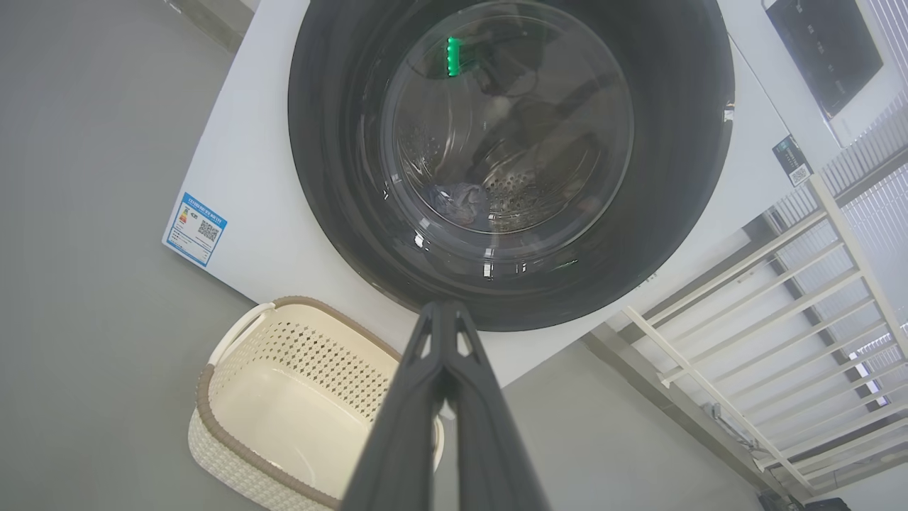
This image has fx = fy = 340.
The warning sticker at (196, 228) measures 6.9 centimeters across.
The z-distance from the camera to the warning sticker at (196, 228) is 47.9 centimeters.
